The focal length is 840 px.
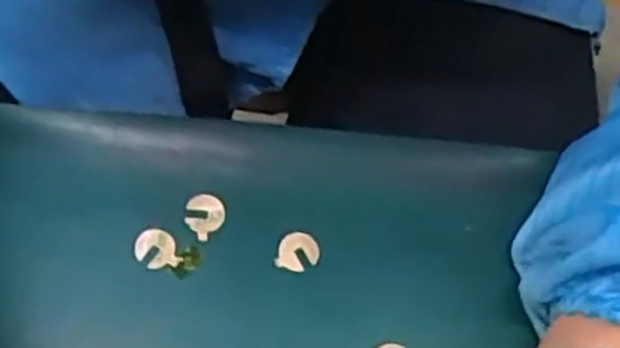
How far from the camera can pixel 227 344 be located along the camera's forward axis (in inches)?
14.13

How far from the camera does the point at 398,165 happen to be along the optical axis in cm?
39.5

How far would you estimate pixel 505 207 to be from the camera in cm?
38.3

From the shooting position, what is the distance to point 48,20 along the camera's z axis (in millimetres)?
587

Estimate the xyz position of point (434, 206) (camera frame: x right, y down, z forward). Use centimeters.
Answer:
(5.7, 1.5, 38.6)

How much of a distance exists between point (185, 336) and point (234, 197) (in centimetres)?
6.6

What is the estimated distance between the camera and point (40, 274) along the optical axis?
365 mm

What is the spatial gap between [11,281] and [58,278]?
0.78 inches

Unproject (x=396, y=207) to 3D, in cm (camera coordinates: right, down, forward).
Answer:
(4.0, 1.6, 38.5)

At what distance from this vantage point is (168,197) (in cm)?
38.1

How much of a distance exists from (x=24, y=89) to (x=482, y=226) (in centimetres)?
35.2

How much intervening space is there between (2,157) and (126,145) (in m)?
0.056

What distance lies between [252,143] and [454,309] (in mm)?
119

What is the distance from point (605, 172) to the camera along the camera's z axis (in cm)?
34.0

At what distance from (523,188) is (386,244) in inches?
2.69

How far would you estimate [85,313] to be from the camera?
1.181 feet

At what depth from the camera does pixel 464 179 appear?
0.391m

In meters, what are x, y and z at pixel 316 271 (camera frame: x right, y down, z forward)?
(0.003, 0.043, 0.371)
